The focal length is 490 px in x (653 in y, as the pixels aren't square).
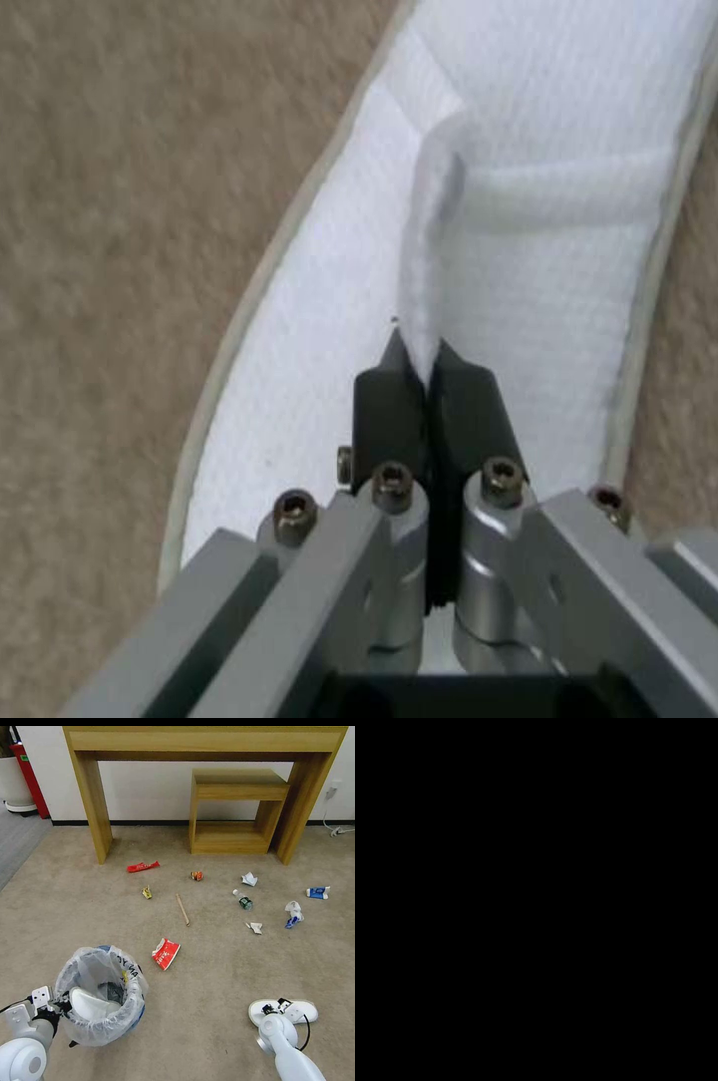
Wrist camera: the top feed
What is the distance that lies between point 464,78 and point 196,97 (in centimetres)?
9.8

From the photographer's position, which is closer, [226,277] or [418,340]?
[418,340]

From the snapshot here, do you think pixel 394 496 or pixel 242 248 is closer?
pixel 394 496

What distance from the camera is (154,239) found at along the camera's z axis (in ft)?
0.566

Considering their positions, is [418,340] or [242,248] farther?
[242,248]

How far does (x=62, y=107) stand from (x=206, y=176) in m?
0.072

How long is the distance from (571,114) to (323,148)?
81 millimetres

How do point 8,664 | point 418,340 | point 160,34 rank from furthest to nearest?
point 160,34, point 8,664, point 418,340

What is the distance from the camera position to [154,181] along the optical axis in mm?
176

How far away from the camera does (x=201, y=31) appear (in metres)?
0.183

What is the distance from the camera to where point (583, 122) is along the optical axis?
146mm

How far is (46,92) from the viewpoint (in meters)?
0.195

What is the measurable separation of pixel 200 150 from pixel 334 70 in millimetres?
53

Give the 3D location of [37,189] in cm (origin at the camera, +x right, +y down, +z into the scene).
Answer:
(-12.5, -5.0, 18.8)

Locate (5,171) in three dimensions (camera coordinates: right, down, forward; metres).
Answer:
(-0.141, -0.056, 0.193)

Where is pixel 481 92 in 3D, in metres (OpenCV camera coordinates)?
(0.039, -0.064, 0.152)

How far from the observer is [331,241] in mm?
166

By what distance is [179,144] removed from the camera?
177mm

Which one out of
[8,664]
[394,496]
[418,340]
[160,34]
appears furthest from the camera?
[160,34]

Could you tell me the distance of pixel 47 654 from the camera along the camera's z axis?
156 millimetres

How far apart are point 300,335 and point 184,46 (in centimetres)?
9.7

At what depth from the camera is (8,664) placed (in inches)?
6.25

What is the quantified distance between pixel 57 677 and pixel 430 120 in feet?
0.592
